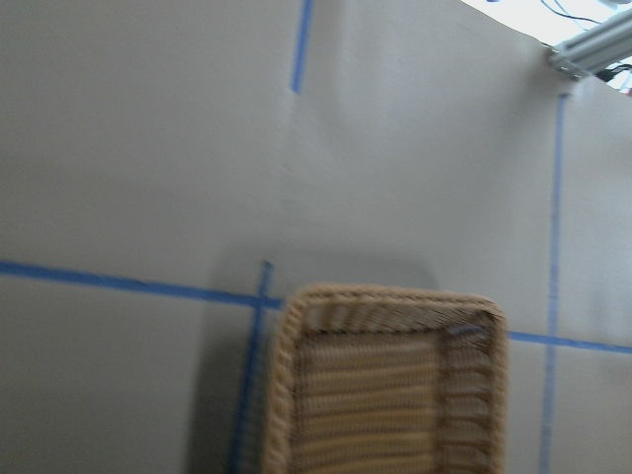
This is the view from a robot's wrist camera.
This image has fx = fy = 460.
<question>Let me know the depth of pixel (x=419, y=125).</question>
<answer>Approx. 0.508 meters.</answer>
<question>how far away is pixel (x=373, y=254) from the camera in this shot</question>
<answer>Approx. 0.464 meters.</answer>
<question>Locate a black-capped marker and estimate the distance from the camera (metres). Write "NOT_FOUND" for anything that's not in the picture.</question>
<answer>NOT_FOUND</answer>
